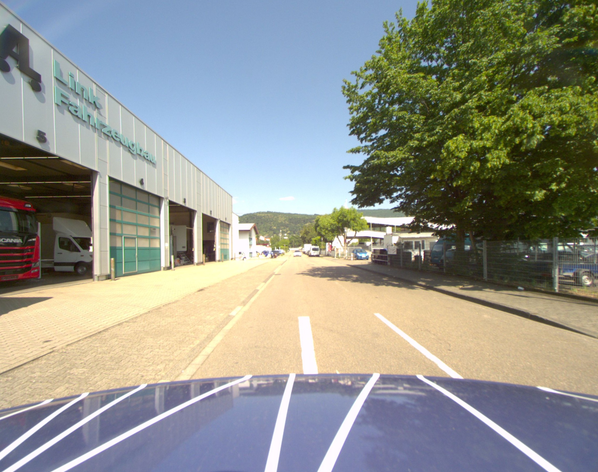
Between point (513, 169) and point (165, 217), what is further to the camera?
point (165, 217)

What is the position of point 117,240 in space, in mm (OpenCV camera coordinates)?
(-8877, 252, 11907)

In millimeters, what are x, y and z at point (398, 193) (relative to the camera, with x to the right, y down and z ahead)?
(5699, -2444, 14601)

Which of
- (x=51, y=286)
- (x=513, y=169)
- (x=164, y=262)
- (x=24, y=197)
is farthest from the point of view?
(x=24, y=197)

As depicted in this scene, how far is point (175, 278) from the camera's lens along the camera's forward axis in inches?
500

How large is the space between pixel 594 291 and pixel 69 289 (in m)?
17.1

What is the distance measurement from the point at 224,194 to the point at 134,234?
17046mm

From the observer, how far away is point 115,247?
11.7m

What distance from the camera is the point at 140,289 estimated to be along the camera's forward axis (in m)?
9.41

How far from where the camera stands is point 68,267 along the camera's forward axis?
12.5 metres

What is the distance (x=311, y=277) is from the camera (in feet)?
44.1

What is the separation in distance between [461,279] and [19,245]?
16754 mm

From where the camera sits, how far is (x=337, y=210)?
50.5 meters

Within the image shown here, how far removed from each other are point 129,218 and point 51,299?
20.6 feet

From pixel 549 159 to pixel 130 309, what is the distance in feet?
40.5

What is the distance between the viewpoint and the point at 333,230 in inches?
1942

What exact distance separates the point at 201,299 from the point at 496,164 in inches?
413

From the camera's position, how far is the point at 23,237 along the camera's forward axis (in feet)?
29.6

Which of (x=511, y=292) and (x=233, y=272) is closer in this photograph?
(x=511, y=292)

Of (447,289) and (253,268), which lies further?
(253,268)

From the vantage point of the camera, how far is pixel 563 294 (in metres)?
6.55

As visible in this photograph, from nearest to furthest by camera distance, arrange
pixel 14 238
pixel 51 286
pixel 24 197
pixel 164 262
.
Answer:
pixel 14 238 → pixel 51 286 → pixel 164 262 → pixel 24 197

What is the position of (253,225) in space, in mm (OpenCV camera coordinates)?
(-8594, -1797, 46258)
